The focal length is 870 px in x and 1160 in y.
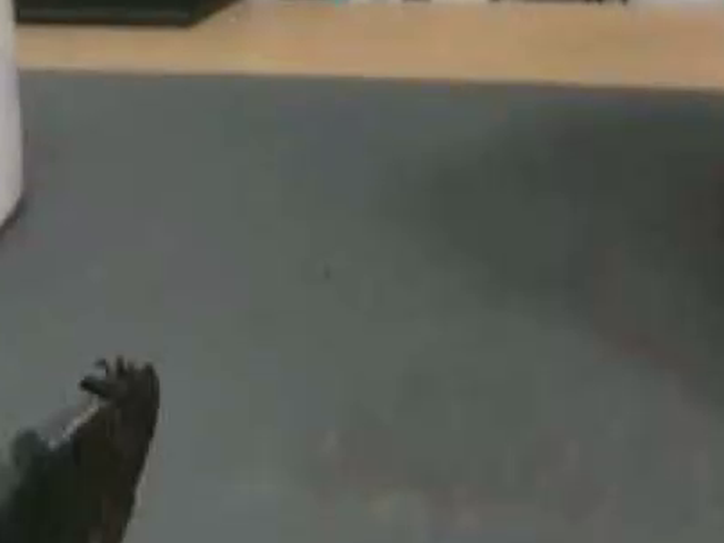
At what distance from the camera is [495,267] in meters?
0.395

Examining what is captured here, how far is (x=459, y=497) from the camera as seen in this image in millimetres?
281

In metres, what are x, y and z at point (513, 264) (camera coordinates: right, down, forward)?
(0.070, -0.002, 0.396)

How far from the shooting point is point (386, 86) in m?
0.612

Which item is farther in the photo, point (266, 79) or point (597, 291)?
point (266, 79)

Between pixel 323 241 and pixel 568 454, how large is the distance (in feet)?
0.577

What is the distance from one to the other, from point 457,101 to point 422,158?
89 mm

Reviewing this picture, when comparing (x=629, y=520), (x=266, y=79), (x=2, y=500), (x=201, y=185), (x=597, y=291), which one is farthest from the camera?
(x=266, y=79)

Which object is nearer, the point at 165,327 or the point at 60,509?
the point at 60,509

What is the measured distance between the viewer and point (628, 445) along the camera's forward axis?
29.2cm

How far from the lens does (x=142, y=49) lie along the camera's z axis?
73.1cm

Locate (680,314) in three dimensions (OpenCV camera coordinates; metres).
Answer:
(0.132, 0.013, 0.351)

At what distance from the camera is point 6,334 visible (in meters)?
0.391

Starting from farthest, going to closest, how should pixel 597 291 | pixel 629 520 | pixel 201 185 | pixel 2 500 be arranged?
pixel 201 185, pixel 597 291, pixel 629 520, pixel 2 500

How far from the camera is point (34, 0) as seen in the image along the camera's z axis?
808mm

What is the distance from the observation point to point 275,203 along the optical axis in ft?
1.547

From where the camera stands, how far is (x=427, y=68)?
2.092 ft

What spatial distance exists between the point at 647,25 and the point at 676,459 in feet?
1.564

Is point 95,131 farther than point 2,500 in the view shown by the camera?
Yes

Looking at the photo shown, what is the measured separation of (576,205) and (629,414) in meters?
0.152

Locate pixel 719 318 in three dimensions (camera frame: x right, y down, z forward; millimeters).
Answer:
(147, 14, 346)

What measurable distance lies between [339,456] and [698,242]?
200mm

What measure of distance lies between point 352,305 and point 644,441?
13.9cm
